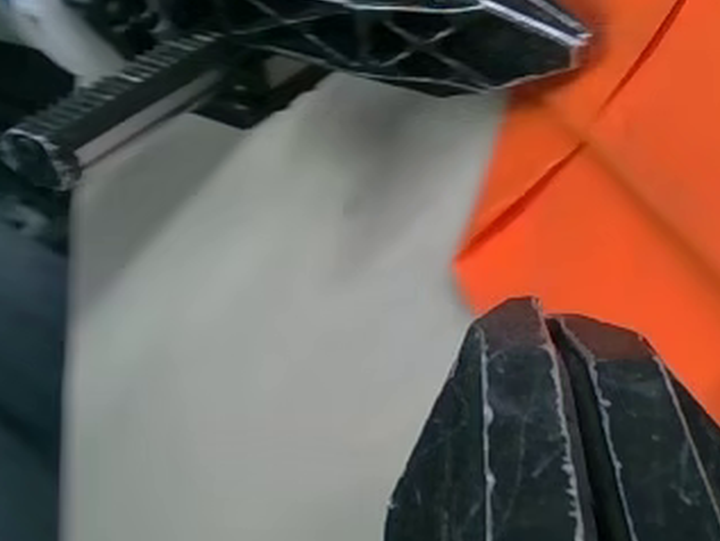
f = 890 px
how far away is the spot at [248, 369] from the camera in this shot 203 millimeters
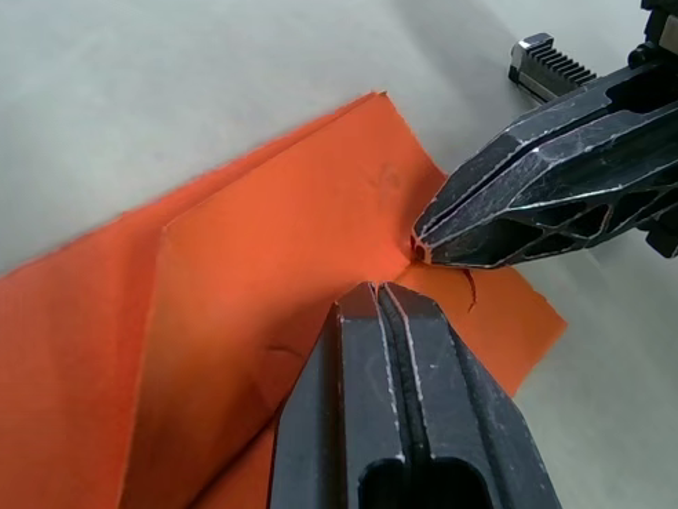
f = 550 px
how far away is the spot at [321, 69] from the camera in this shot 137 millimeters
